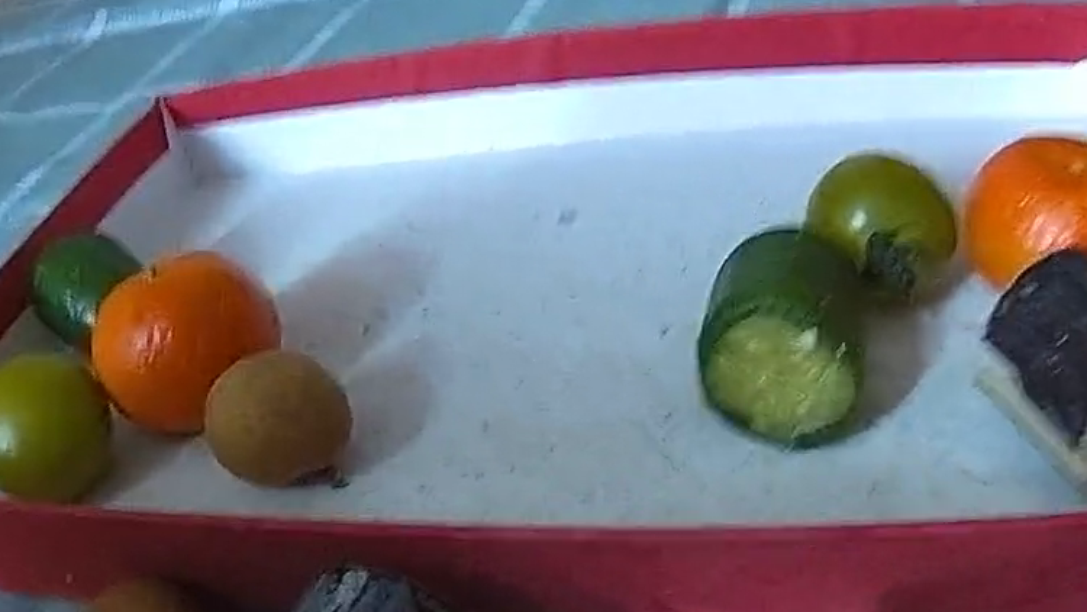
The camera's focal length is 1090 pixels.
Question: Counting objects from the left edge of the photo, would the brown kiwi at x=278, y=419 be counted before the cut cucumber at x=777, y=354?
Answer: yes

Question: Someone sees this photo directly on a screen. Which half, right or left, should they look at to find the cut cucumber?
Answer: right

